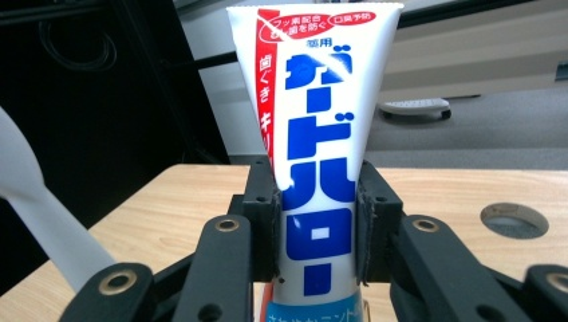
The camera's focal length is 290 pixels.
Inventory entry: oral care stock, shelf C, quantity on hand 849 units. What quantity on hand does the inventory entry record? The inventory entry records 849 units on hand.
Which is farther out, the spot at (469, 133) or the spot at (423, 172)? the spot at (469, 133)
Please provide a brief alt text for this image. Black gripper holding a toothpaste tube
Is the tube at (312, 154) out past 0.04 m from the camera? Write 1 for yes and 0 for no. 1
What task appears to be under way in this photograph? Grasping a toothpaste tube
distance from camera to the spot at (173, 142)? 1.528 m
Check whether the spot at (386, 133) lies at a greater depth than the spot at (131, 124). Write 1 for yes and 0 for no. 1
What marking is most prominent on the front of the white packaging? Large blue Japanese characters run vertically down the front.
